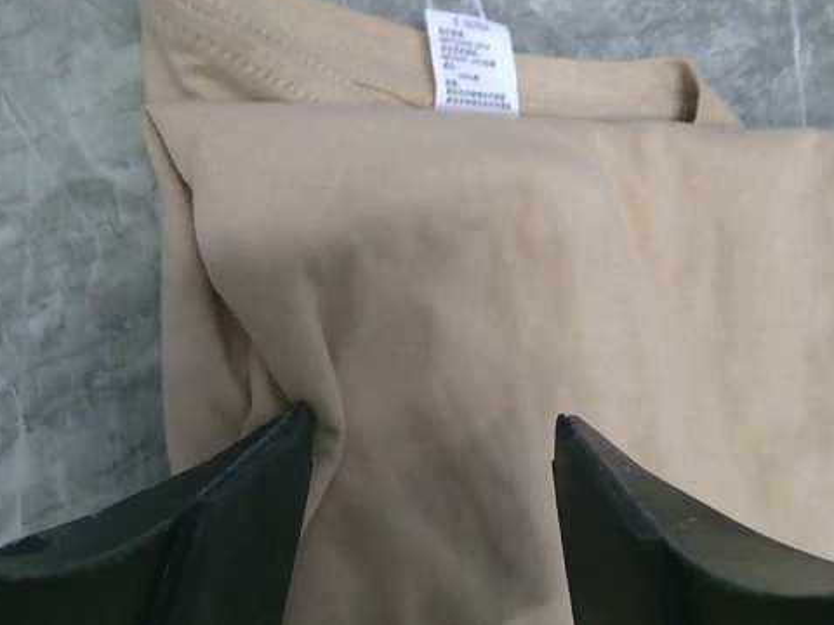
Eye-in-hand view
If the gripper is at the image centre, which way, right or left, must it move in the image to reach the tan cloth seen at <640, 264>?

right

Would turning the camera to the right make the tan cloth seen at <640, 264> drift toward the edge of the frame?

no

